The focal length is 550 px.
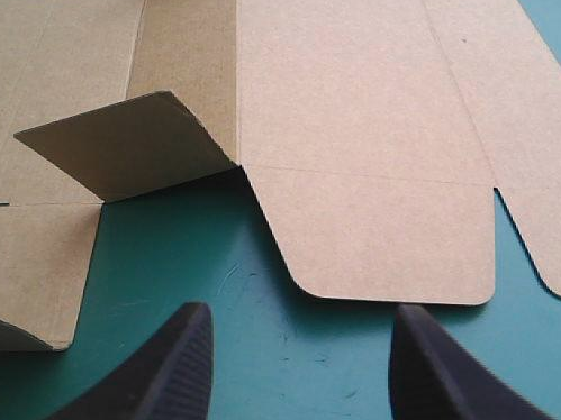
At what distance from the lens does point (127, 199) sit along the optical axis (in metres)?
0.377

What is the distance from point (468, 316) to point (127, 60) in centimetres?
33.6

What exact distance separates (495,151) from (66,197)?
0.308m

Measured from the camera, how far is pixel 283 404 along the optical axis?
29.1 centimetres

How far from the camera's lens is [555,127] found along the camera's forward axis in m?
0.431

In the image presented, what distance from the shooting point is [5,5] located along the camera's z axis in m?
0.520

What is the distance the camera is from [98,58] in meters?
0.470

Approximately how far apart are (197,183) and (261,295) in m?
0.101

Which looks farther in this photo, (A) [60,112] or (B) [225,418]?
(A) [60,112]

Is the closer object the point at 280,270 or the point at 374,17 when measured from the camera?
the point at 280,270

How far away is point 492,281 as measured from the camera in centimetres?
33.7

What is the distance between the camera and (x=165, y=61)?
1.487 feet

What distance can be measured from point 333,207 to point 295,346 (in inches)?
4.05

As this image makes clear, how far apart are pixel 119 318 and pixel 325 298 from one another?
0.118 metres

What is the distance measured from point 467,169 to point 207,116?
0.631 feet

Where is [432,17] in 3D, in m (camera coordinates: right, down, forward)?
(0.147, -0.186, 0.531)

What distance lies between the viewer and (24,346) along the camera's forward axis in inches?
11.20

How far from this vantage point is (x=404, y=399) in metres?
0.109

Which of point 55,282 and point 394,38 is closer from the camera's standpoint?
point 55,282

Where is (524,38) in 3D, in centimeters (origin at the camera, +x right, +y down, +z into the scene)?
(22.6, -15.9, 50.9)

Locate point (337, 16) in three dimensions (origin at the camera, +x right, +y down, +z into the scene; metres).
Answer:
(0.055, -0.187, 0.530)
